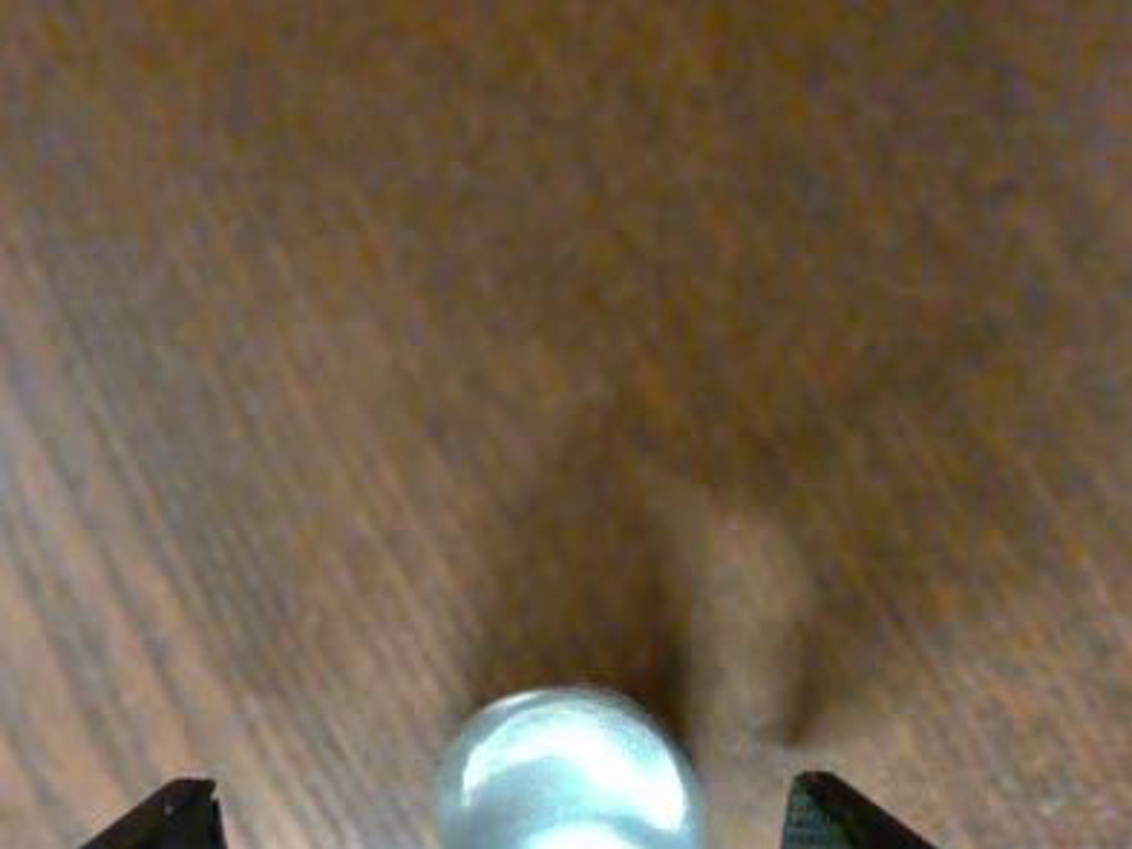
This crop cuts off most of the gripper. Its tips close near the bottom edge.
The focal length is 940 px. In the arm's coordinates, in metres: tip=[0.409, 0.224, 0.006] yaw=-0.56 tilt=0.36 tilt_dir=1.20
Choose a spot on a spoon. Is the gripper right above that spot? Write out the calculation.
Spoon: pixel (568, 792)
Where the gripper would land: (508, 799)
Gap right in the picture ≈ 0.007 m
Gap up in the picture ≈ 0.001 m
Picture right, in the arm's axes = (cos(yaw), sin(yaw)) = (cos(-0.56), sin(-0.56)) = (0.847, -0.531)
Picture up, in the arm's axes = (-sin(yaw), cos(yaw)) = (0.531, 0.847)
Move = gap right · picture right + gap up · picture up = 0.007 · (0.847, -0.531) + 0.001 · (0.531, 0.847) = (0.006, -0.003) m
Goal = tip + move = (0.409, 0.224) + (0.006, -0.003) = (0.415, 0.221) m
Distance to move = √(0.006² + (-0.003)²) = 0.007 m
Lined up (within 0.02 m)? 0.007 < 0.02, so yes
